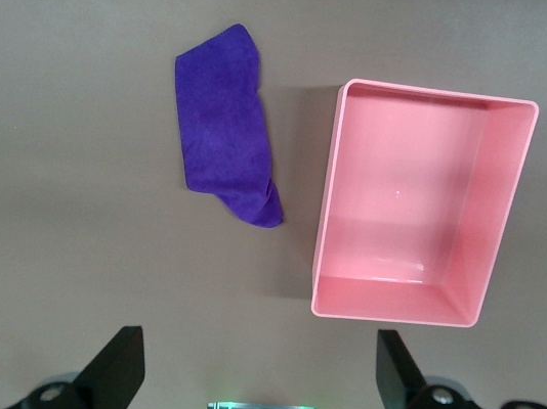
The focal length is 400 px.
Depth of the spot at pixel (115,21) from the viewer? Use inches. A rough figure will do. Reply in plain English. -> The camera is 21 inches from the spot at pixel (115,21).
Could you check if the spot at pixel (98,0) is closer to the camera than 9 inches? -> no
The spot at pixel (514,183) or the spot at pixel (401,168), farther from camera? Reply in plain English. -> The farther one is the spot at pixel (401,168).
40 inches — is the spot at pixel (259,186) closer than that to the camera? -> yes
